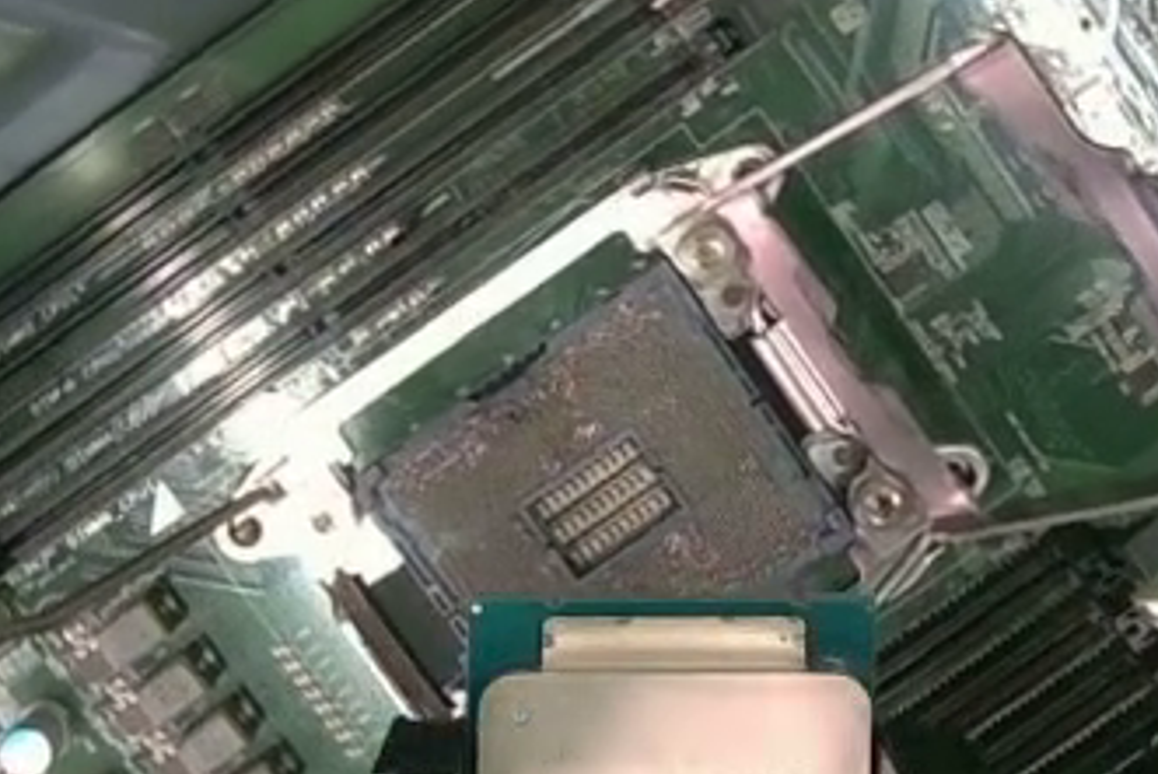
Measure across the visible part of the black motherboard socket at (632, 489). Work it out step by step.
Real size ≈ 5.6 cm
Endpoints: (457, 614), (756, 402)
Apparent size = √((756 − 457)² + (614 − 402)²) = 367 px
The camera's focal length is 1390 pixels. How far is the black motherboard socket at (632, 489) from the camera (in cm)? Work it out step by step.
Depth = focal length × real size ÷ apparent size = 1390 × 5.6 ÷ 367 = 21.2 cm
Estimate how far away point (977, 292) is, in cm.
21.4
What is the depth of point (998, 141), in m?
0.212
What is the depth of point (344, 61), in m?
0.207
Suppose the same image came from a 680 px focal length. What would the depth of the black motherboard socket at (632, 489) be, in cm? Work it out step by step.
Depth = focal length × real size ÷ apparent size = 680 × 5.6 ÷ 367 = 10.4 cm
